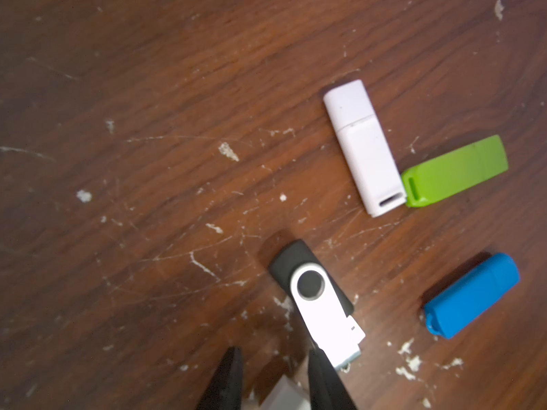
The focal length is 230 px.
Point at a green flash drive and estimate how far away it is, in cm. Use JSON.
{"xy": [449, 174], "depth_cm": 11.2}
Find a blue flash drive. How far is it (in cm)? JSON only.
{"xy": [462, 302], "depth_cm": 11.2}
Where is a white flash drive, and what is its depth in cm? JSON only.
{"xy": [360, 134], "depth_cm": 10.3}
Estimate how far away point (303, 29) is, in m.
0.107
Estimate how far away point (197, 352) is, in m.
0.094
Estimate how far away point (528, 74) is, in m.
0.135
